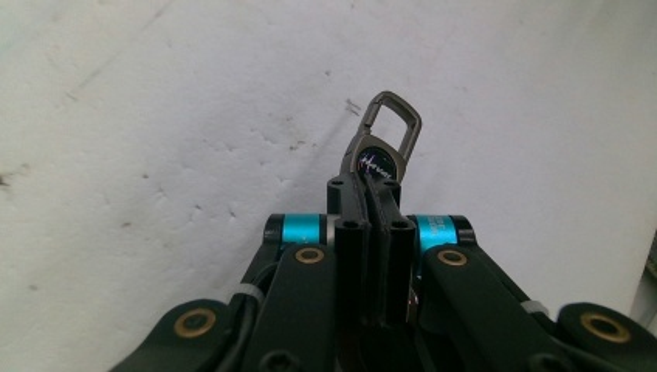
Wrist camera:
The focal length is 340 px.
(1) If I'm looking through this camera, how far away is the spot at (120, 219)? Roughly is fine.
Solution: Approximately 132 millimetres.
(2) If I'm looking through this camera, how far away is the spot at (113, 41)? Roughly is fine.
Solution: Approximately 149 millimetres.
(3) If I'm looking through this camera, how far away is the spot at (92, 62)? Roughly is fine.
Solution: Approximately 145 millimetres.
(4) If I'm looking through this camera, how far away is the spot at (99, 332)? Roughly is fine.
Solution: Approximately 122 millimetres.
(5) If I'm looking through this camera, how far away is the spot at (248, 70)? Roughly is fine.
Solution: Approximately 155 millimetres.
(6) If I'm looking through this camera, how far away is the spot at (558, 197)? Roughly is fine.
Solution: Approximately 164 millimetres.
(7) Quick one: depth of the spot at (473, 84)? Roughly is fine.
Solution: Approximately 172 millimetres.
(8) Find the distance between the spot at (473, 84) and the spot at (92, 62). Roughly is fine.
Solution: Approximately 179 millimetres.
